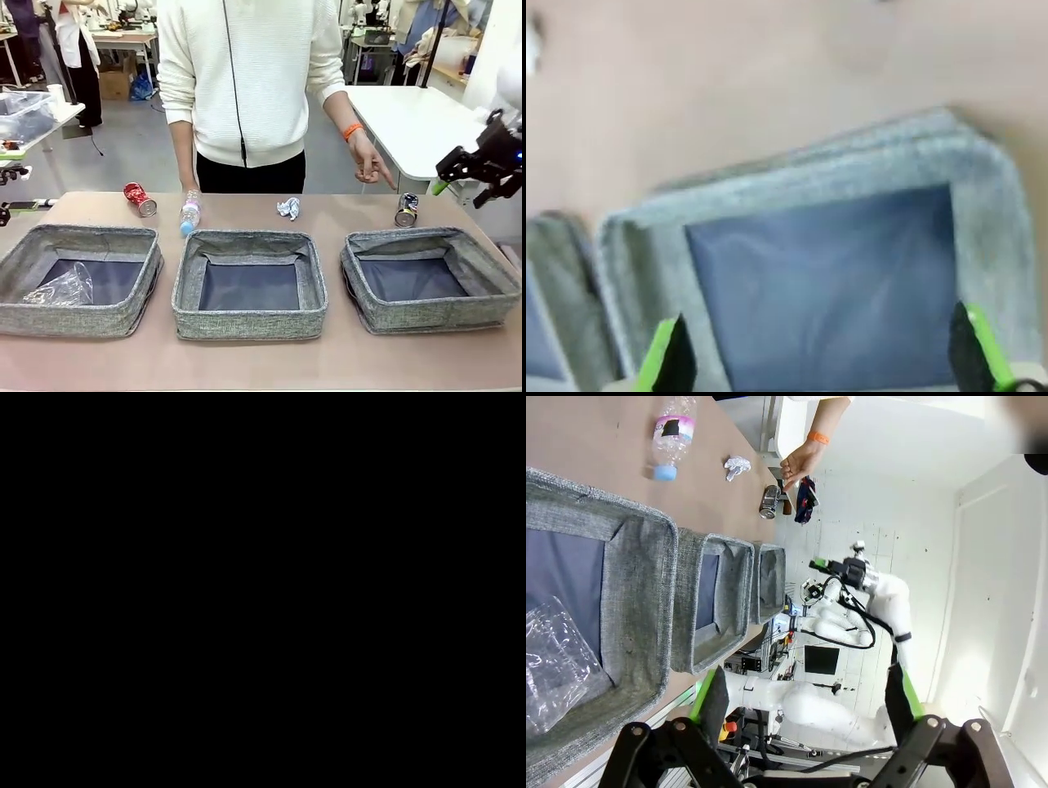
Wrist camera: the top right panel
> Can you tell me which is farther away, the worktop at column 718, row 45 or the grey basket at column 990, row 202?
the worktop
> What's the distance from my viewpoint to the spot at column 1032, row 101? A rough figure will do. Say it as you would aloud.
twenty-seven centimetres
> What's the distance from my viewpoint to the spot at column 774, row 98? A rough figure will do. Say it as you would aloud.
thirty-three centimetres
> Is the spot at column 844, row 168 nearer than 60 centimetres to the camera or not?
yes
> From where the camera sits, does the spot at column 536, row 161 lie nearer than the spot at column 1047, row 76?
no
